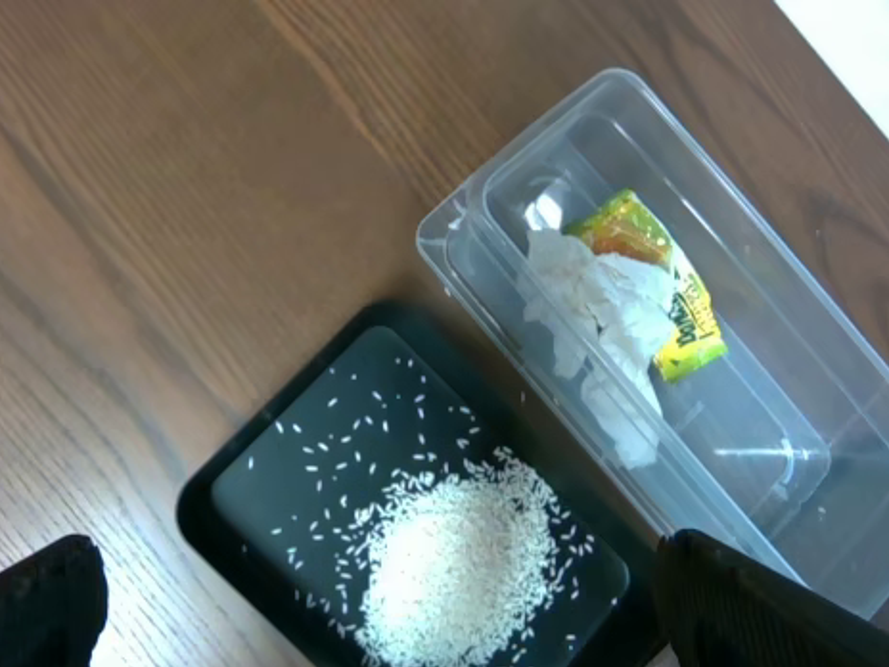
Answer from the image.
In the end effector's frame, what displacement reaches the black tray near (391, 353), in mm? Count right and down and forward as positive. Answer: [+11, +114, +298]
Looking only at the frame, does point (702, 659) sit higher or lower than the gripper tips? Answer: Lower.
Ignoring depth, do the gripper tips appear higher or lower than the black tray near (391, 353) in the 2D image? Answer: Lower.
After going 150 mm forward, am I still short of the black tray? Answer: Yes.
